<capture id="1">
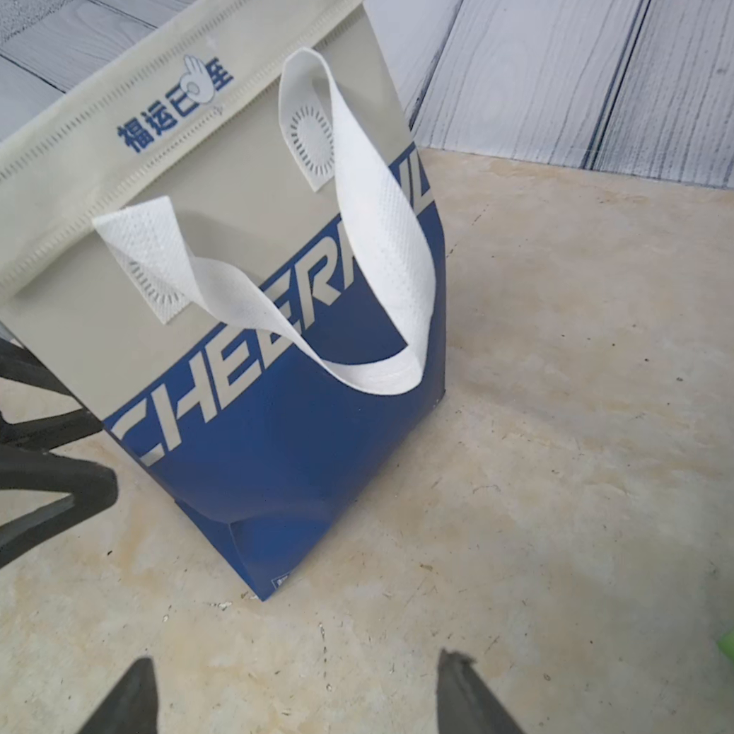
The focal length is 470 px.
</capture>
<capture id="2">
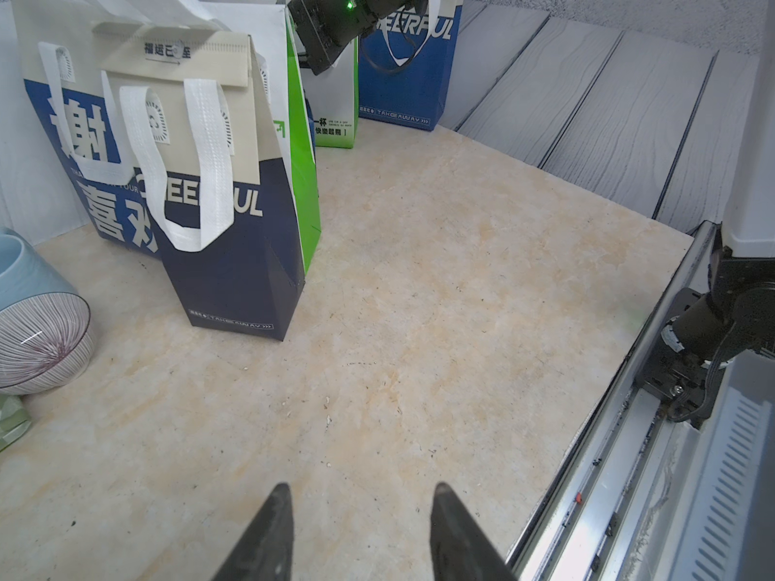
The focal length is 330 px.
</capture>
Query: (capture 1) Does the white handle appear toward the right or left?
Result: left
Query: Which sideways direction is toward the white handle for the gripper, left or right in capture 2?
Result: left
